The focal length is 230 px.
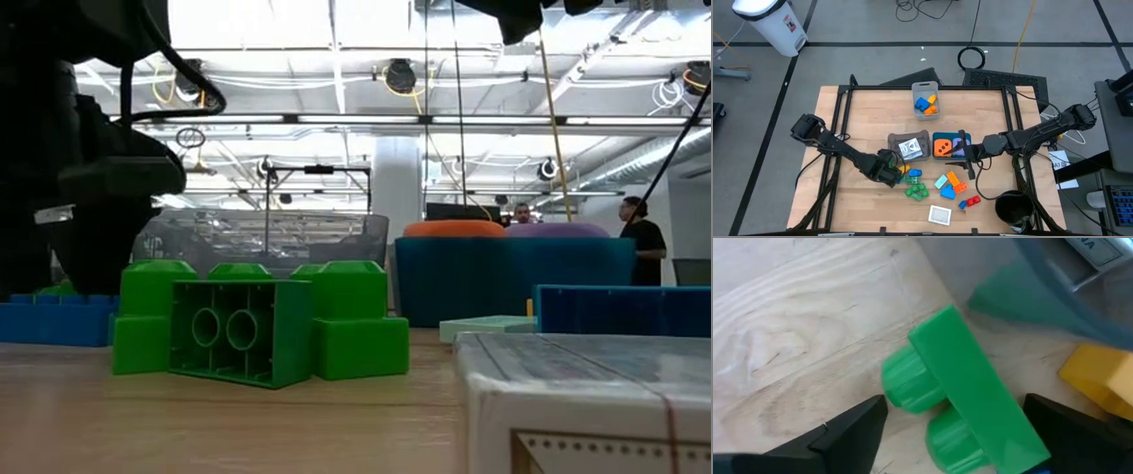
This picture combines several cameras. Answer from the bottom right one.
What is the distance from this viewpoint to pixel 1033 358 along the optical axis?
0.108m

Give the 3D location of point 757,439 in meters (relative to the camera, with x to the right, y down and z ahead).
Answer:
(-0.081, 0.041, 0.114)

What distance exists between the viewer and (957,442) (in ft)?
0.290

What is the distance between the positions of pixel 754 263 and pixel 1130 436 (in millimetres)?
157

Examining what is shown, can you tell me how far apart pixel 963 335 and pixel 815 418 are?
0.277ft

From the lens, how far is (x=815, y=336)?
0.110m

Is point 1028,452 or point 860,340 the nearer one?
point 1028,452

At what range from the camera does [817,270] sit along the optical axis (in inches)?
4.25

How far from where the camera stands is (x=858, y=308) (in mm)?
109

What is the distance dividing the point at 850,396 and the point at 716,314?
7.2 cm

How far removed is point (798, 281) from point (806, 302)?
10mm

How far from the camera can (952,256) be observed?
10.1 cm

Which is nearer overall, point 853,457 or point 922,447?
point 853,457

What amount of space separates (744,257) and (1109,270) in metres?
0.165

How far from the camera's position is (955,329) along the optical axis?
7.5 centimetres

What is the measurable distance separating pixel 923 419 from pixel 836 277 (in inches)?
3.06

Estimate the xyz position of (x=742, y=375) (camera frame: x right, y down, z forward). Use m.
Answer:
(-0.086, 0.009, 0.112)

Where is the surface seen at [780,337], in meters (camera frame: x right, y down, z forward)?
(-0.067, -0.009, 0.110)

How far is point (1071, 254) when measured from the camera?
103 millimetres

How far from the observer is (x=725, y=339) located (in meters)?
0.111
